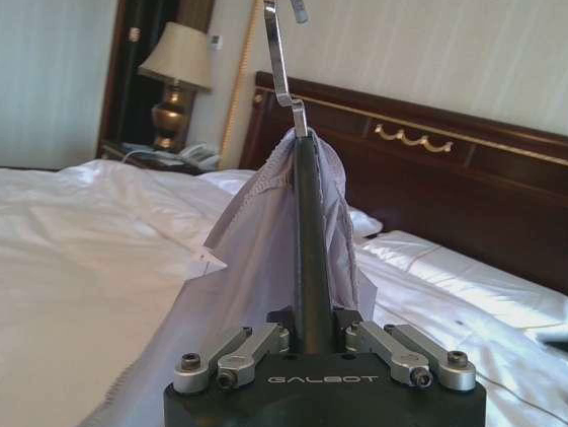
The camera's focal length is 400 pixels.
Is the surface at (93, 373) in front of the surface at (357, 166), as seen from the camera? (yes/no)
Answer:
yes
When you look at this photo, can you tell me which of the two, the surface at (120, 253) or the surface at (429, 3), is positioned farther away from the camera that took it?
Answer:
surface at (429, 3)
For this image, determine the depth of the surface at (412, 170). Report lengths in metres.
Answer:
1.74
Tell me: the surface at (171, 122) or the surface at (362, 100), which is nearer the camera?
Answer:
surface at (362, 100)
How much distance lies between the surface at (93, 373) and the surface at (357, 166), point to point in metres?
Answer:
1.56
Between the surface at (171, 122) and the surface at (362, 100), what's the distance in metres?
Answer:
1.20
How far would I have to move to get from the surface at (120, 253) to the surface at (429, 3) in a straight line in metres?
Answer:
1.63
